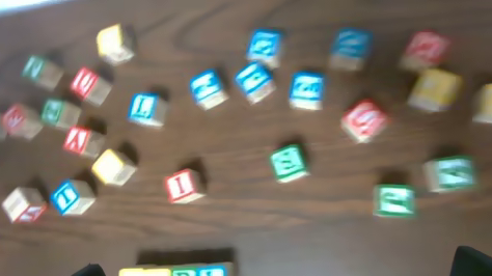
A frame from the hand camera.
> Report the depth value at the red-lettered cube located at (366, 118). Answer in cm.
34.1 centimetres or so.
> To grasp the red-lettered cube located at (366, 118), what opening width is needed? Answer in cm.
Roughly 4.1 centimetres.
